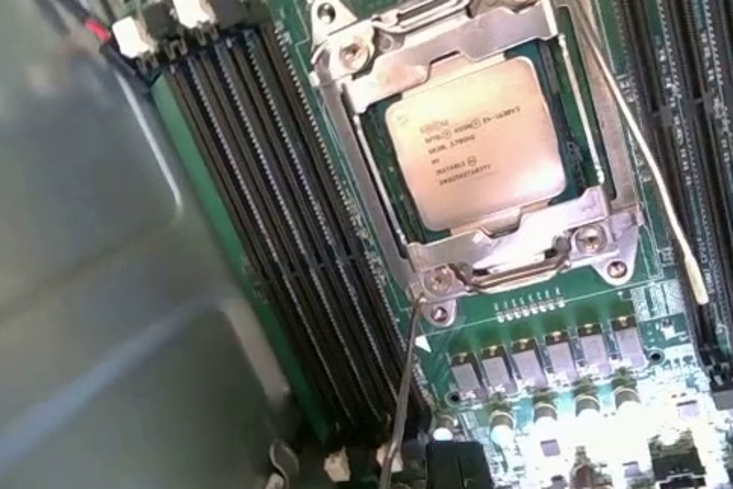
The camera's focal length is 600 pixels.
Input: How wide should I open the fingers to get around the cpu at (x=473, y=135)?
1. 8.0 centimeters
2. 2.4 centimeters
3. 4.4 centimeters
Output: 3
